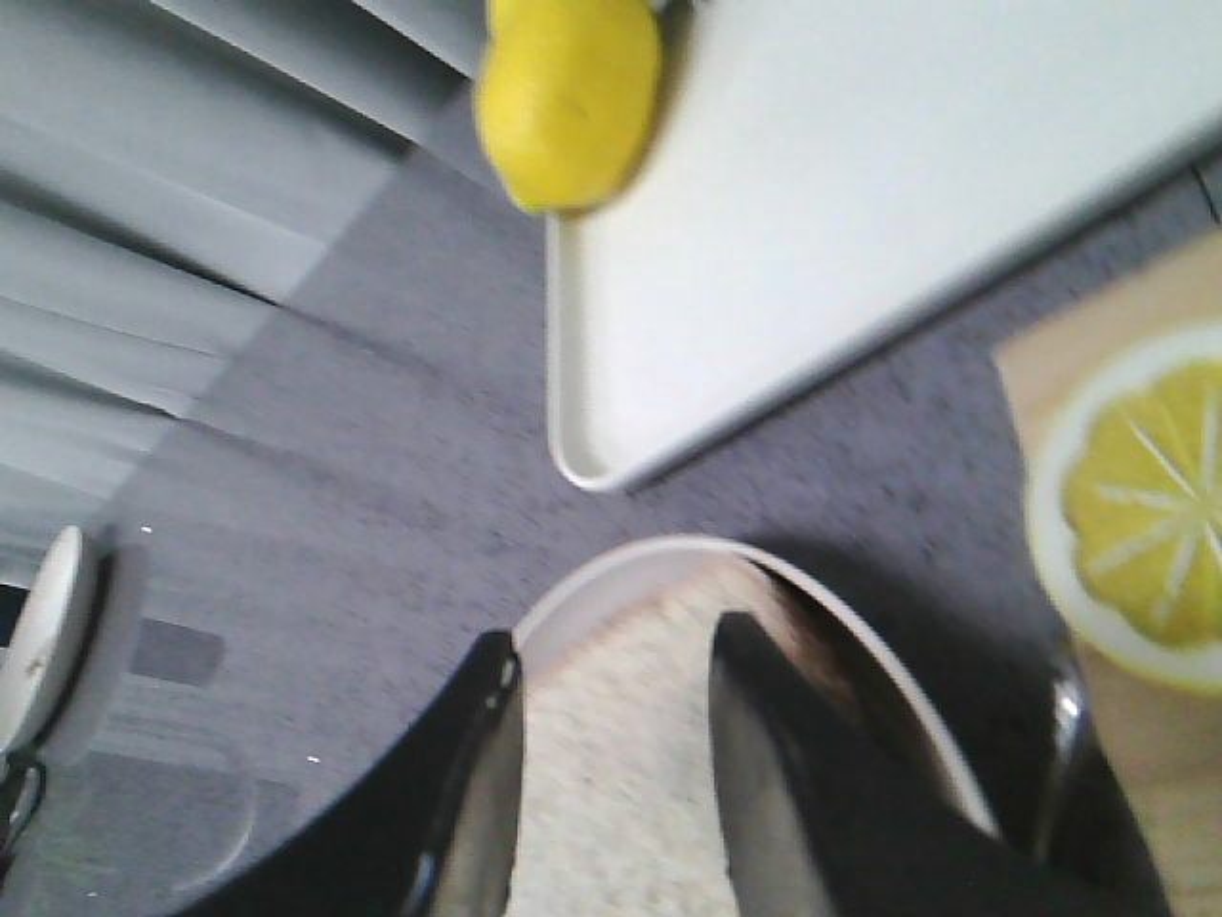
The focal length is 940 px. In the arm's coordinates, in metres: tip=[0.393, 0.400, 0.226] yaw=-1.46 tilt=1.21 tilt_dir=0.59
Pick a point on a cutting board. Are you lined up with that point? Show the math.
Cutting board: pixel (1159, 734)
Where the gripper would land, going straight down: (1074, 820)
Gap right in the image ≈ 0.022 m
Gap up in the image ≈ 0.008 m
Image right, in the arm's axes = (cos(yaw), sin(yaw)) = (cos(-1.46), sin(-1.46)) = (0.111, -0.994)
Image up, in the arm's axes = (-sin(yaw), cos(yaw)) = (0.994, 0.111)
Move = gap right * image right + gap up * image up = 0.022 * (0.111, -0.994) + 0.008 * (0.994, 0.111) = (0.010, -0.021) m
New position = tip + move = (0.393, 0.400) + (0.010, -0.021) = (0.403, 0.379) m
Length of the move = sqrt(0.010^2 + (-0.021)^2) = 0.023 m
Lined up (within 0.02 m)? 0.023 >= 0.02, so no
